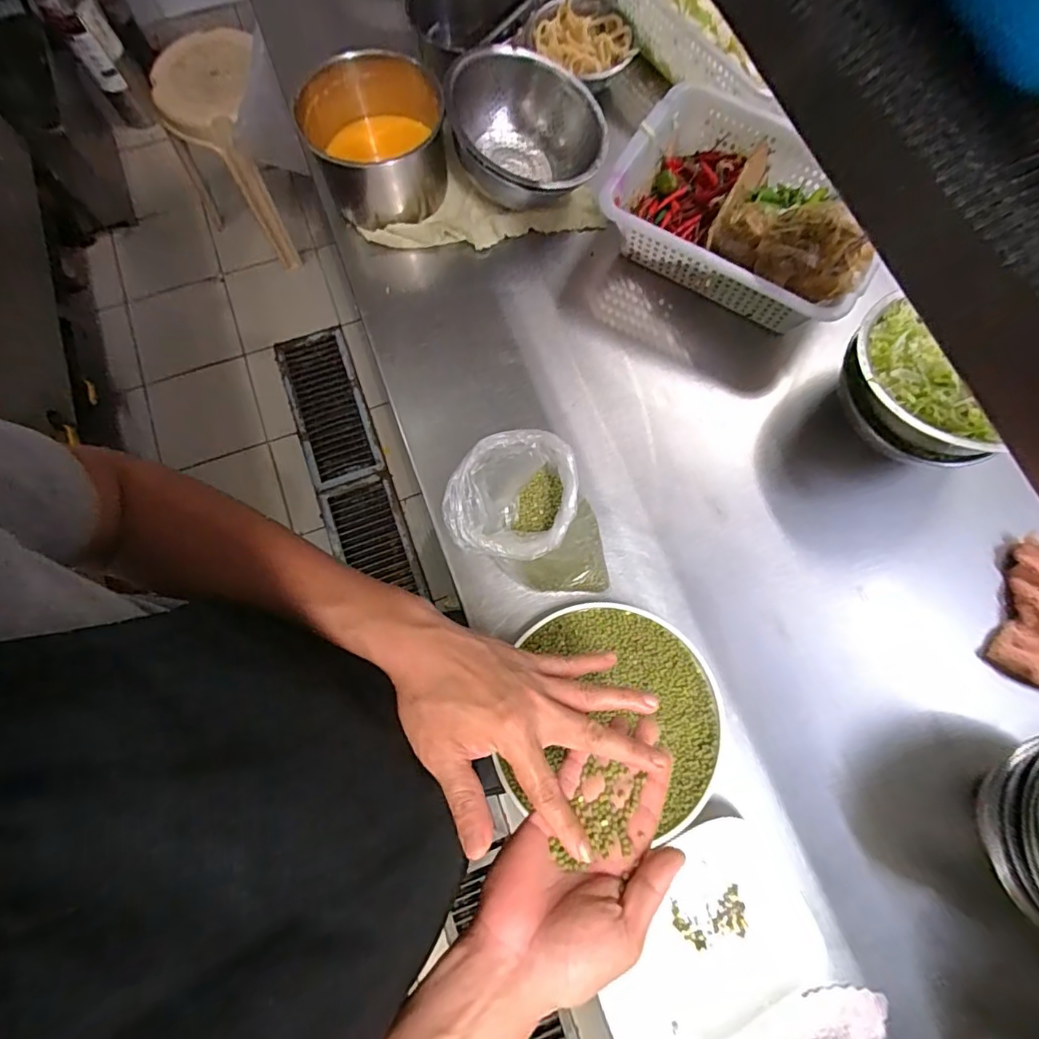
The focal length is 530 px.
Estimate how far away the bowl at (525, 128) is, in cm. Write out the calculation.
Edge pixels: (520, 47), (520, 211)
True size ≈ 20.6 cm
Apparent size = 211 − 47 = 164 px
Depth = focal length × true size / apparent size = 530 × 20.6 / 164 = 66.6 cm
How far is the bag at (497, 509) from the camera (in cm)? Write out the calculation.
Edge pixels: (442, 517), (596, 517)
True size ≈ 15.6 cm
Apparent size = 596 − 442 = 154 px
Depth = focal length × true size / apparent size = 530 × 15.6 / 154 = 53.7 cm
